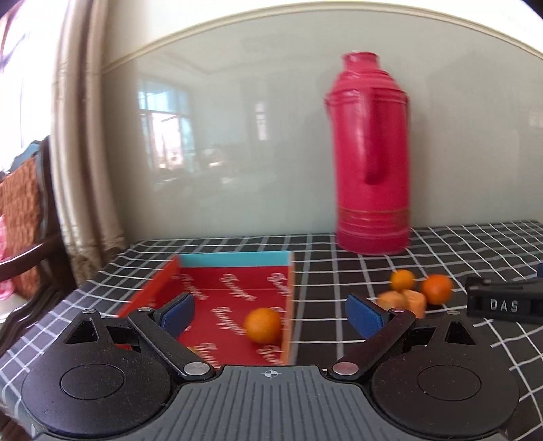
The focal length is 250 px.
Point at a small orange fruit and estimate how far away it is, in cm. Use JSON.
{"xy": [263, 322], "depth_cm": 23.0}
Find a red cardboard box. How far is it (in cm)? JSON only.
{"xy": [229, 285], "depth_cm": 34.6}
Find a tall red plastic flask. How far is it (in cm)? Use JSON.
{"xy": [366, 104], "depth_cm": 30.1}
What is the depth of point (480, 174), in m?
0.440
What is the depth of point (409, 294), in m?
0.247
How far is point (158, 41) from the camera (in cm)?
47.2
